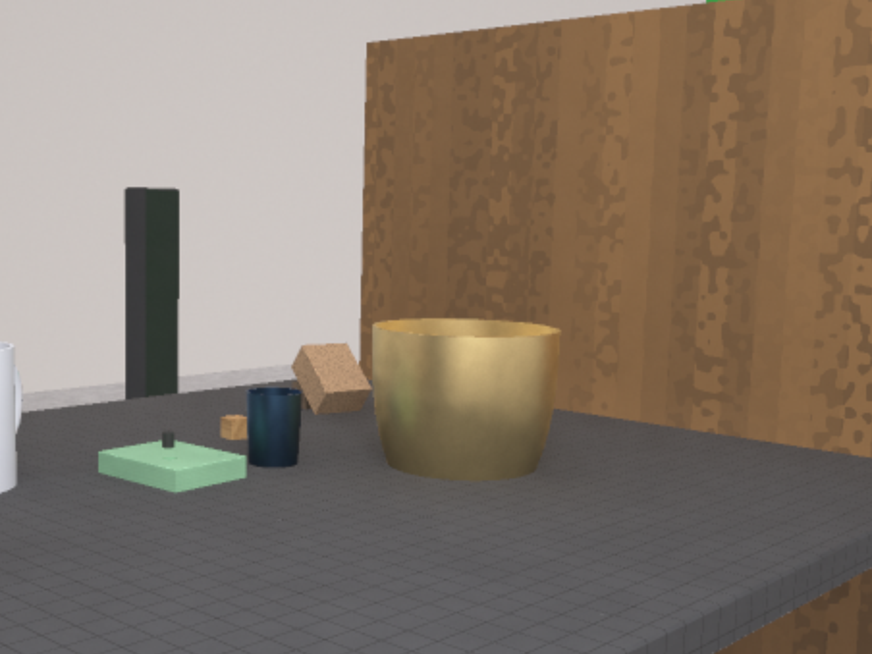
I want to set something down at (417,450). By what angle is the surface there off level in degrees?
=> 76°
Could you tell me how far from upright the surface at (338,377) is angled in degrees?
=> 50°
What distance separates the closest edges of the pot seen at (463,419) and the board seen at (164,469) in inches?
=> 4.9 inches
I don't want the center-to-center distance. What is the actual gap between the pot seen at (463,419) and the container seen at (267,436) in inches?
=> 2.5 inches
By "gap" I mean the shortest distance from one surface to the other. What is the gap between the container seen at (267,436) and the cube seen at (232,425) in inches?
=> 3.3 inches
